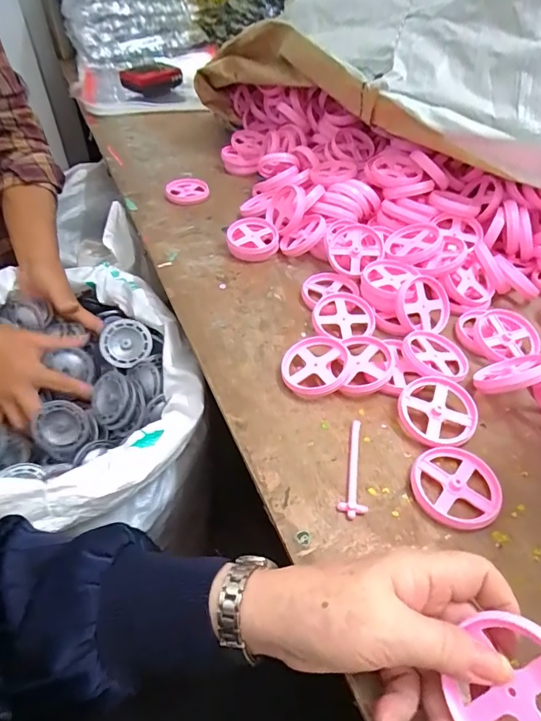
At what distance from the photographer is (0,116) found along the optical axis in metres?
0.589

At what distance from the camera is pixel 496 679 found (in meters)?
0.207

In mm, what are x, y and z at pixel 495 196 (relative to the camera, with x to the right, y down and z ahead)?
(281, -205, 546)

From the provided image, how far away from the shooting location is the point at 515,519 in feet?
1.062

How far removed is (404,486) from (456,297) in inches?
9.50

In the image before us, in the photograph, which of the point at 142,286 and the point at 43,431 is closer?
the point at 43,431

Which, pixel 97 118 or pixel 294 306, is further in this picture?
pixel 97 118

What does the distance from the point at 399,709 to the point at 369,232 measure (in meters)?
0.467

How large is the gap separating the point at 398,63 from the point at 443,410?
474mm

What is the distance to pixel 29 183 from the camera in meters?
0.602

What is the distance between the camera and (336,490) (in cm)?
33.6

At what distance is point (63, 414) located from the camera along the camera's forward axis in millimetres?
469

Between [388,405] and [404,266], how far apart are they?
18.5 centimetres

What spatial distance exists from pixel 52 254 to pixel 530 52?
2.081 feet

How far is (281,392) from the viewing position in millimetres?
403

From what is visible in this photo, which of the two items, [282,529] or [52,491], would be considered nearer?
[282,529]

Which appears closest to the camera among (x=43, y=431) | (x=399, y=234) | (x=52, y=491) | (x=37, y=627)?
(x=37, y=627)

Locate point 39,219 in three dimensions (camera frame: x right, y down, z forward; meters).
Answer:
(-0.318, -0.195, 0.603)

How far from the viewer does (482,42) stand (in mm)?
518

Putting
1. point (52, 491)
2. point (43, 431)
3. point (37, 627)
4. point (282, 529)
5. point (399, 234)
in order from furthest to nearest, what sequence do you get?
point (399, 234) > point (43, 431) > point (52, 491) > point (282, 529) > point (37, 627)

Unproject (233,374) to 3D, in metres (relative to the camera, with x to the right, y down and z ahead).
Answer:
(-0.035, 0.013, 0.412)

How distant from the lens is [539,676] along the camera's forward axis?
20.1 cm

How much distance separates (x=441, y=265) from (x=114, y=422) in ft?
1.315
